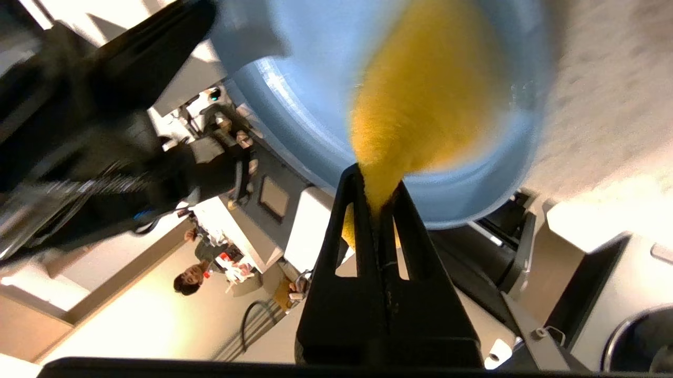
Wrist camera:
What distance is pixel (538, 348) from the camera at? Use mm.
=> 325 mm
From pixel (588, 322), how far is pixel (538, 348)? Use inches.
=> 27.9 in
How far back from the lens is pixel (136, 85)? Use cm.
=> 18.8 cm
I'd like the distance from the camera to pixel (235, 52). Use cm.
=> 20.6 cm
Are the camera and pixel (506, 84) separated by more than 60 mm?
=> yes
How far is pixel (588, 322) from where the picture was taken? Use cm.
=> 84.9 cm
